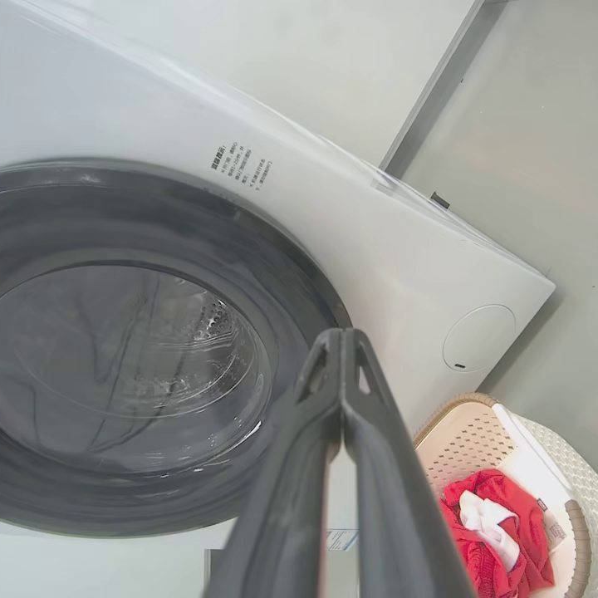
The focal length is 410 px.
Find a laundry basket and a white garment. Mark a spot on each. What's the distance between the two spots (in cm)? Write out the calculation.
Laundry basket: at (476, 438), depth ~ 49.3 cm
White garment: at (482, 513), depth ~ 50.1 cm
Gap across the image ~ 9.6 cm
Depth gap = 50.1 - 49.3 = 0.8 cm
Straight-line distance = sqrt(gap across the image**2 + depth gap**2) = sqrt(9.6**2 + 0.8**2) = 9.6 cm
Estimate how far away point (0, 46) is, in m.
0.28
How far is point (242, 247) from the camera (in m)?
0.38
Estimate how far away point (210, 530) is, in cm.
59.8
